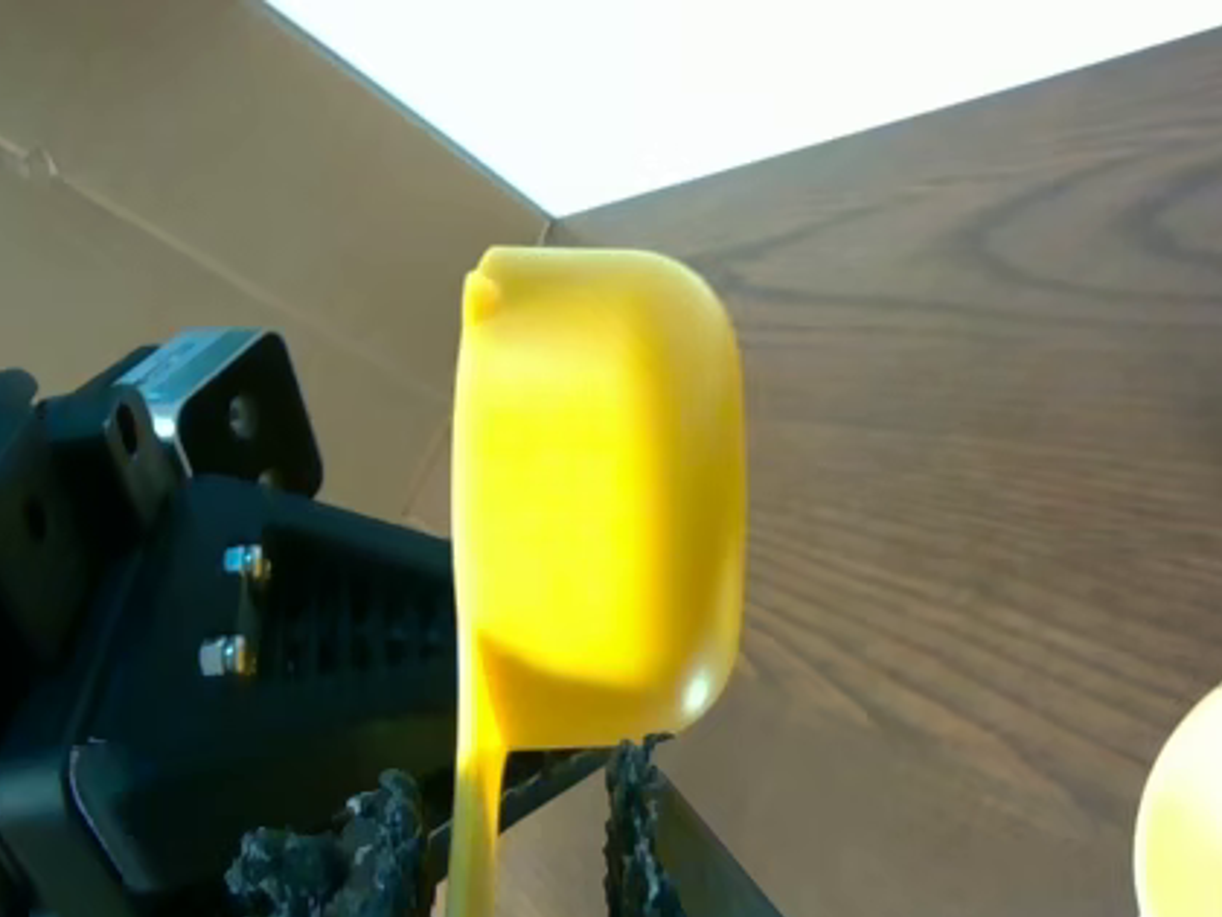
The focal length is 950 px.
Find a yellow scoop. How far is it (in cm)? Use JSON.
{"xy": [600, 432], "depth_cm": 10.0}
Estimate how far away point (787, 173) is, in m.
0.657
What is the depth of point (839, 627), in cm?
44.4
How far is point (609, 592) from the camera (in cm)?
10.1
